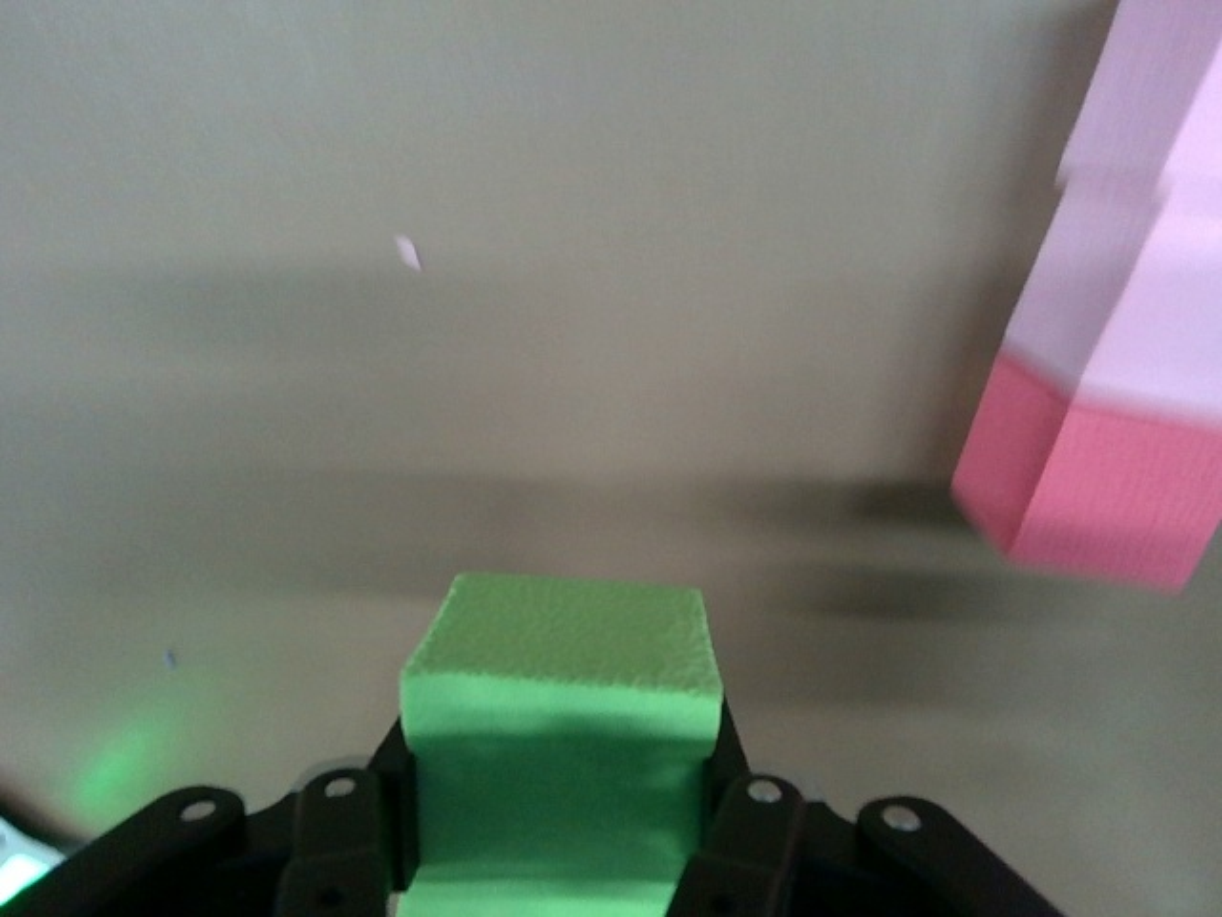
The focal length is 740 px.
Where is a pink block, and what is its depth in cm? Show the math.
Location: (1083, 488)
Edges: (1063, 570), (1117, 411)
Apparent size = √((1117 − 1063)² + (570 − 411)²) = 168 px
Real size ≈ 5.6 cm
Distance from the camera = focal length × real size ÷ apparent size = 740 × 5.6 ÷ 168 = 24.7 cm
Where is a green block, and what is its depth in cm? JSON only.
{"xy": [562, 698], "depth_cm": 12.1}
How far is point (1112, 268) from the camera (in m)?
0.215
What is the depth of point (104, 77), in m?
0.265
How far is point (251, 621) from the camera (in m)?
0.365
